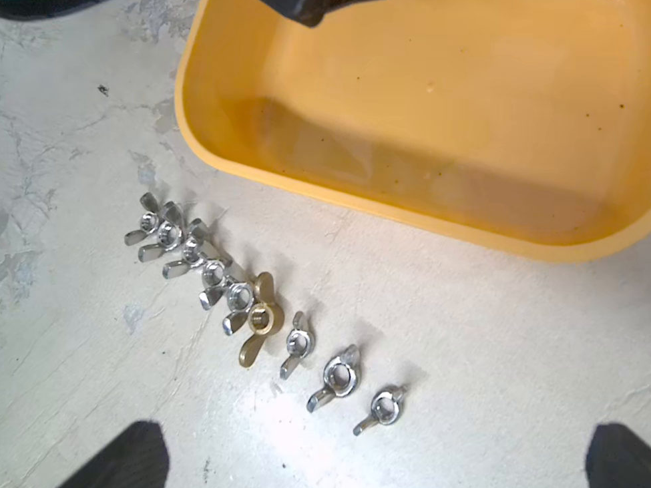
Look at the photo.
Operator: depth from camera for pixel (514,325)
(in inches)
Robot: 9.0
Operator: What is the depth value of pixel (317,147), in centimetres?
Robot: 28.4
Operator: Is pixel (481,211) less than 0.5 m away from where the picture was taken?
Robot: Yes
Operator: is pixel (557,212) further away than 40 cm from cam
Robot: No
